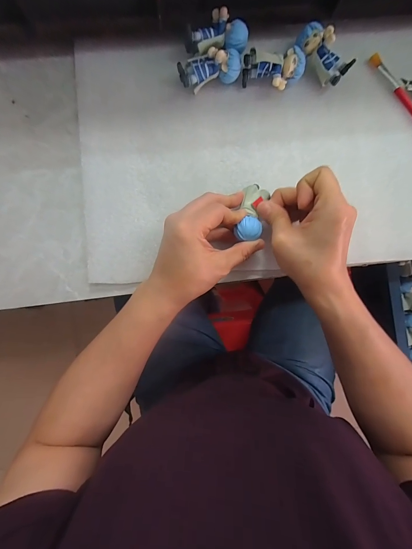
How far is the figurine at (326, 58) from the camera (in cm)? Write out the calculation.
Opposite edges: (307, 24), (342, 76)
True size: about 6.5 cm
Apparent size = sqrt((342 - 307)^2 + (76 - 24)^2) = 63 px
Focal length: about 270 px
Distance from the camera = focal length * true size / apparent size = 270 * 6.5 / 63 = 27.9 cm
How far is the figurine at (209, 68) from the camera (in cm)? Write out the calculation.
Opposite edges: (179, 79), (241, 61)
True size: about 6.4 cm
Apparent size = sqrt((241 - 179)^2 + (79 - 61)^2) = 65 px
Distance from the camera = focal length * true size / apparent size = 270 * 6.4 / 65 = 26.6 cm
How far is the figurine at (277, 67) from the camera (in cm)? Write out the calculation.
Opposite edges: (242, 67), (305, 67)
True size: about 6.5 cm
Apparent size = 305 - 242 = 63 px
Distance from the camera = focal length * true size / apparent size = 270 * 6.5 / 63 = 27.9 cm
